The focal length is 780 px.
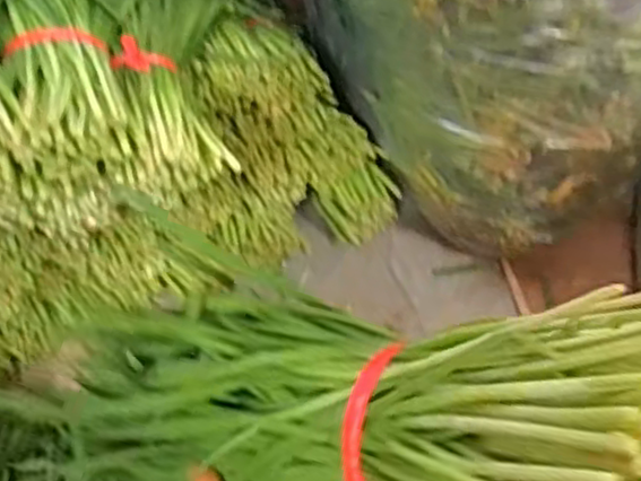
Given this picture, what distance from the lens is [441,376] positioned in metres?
0.31

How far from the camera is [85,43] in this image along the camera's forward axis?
2.098ft

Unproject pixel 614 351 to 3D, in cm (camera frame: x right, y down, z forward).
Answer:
(9.9, 3.8, 28.0)

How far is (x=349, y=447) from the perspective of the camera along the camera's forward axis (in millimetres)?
318

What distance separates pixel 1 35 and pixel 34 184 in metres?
0.14

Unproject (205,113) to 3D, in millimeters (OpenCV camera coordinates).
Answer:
(-123, -134, 807)

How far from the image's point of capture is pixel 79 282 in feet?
2.87

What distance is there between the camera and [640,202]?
932mm

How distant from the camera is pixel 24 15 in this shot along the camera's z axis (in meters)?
0.64

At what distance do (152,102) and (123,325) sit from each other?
24.6 centimetres

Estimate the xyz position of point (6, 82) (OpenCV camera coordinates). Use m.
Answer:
(-0.244, -0.122, 0.575)

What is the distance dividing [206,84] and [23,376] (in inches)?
16.34

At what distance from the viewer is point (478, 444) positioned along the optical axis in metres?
0.29

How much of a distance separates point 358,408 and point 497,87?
1.667 feet

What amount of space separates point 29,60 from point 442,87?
403mm

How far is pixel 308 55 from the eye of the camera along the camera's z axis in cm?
83.2

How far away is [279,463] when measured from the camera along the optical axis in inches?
13.45
